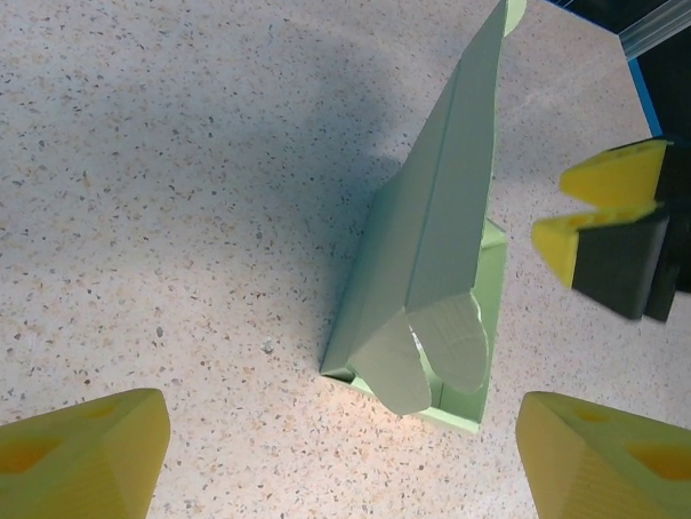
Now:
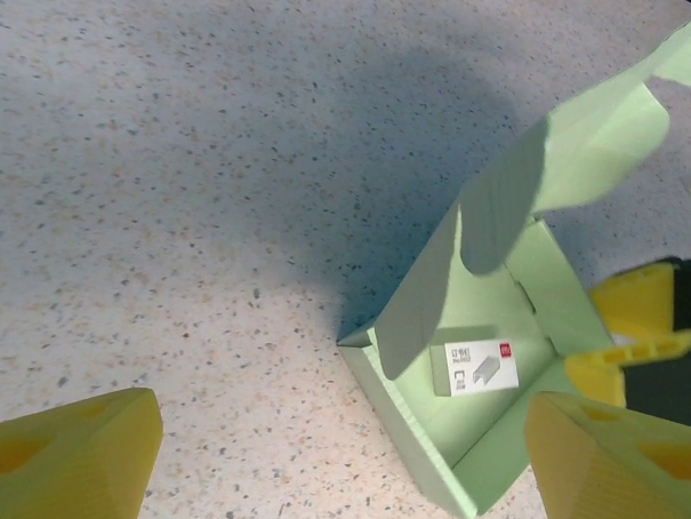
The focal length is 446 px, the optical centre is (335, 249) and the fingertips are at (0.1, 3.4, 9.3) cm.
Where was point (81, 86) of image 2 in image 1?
out of view
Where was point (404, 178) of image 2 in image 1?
[305, 203]
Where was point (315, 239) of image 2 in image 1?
[218, 272]
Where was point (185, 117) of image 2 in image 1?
[75, 163]
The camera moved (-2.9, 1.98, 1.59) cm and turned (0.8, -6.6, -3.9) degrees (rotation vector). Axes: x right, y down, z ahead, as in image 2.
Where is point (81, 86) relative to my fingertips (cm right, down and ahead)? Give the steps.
Same point in image 1: out of view, so can't triangulate
Depth by eye ≈ 22.5 cm
Right of the camera ≈ -13.0 cm
Down from the camera ≈ -8.3 cm
Offset = (right, down, depth) - fingertips = (-13.0, -8.3, 22.5) - (0.1, 3.4, 9.3) = (-13.1, -11.7, 13.2) cm
Would the fingertips close on that exact spot? no
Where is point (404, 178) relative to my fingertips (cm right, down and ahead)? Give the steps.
Same point in image 1: (305, 203)
Lens distortion: small
Corrected for the turn = (305, 203) rotated by (-0.8, 6.6, 3.9) degrees = (359, 209)
Shift in x = 359 - 404 = -45 px
Pixels from centre = 359 - 335 = 24 px
Depth = (focal length · move right - pixels from centre · move ahead) / shift = (446 · (-2.9) - 24 · 1.59) / (-45) = (-1293.4 - 38.16) / (-45) = -1331.56 / (-45) = 29.6 cm
Right of the camera = (x - centre x) · depth / focal length = (404 - 335) · 29.6 / 446 = 4.6 cm
Down from the camera = (y - centre y) · depth / focal length = (178 - 249) · 29.6 / 446 = -4.7 cm
Offset = (right, down, depth) - fingertips = (4.6, -4.7, 29.6) - (0.1, 3.4, 9.3) = (4.5, -8.1, 20.3) cm
Would the fingertips close on that exact spot? no
